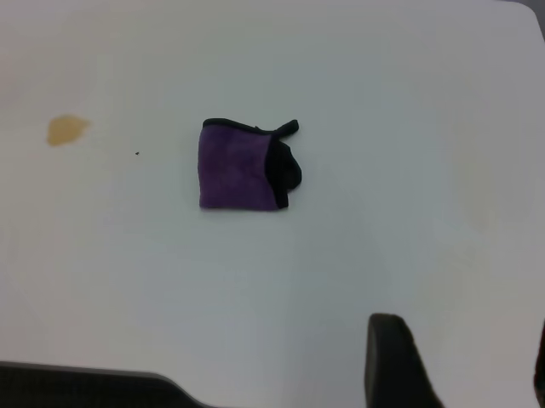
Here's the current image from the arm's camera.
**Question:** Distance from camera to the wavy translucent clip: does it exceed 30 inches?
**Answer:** I can't answer that: there isn't a wavy translucent clip in the photo.

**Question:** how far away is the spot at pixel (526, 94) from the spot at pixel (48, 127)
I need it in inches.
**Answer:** 23.1 inches

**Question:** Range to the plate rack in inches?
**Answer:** I can't see the plate rack here.

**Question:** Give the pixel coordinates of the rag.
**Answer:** (248, 166)

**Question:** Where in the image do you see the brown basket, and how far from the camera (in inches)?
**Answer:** The camera can't see the brown basket from here.

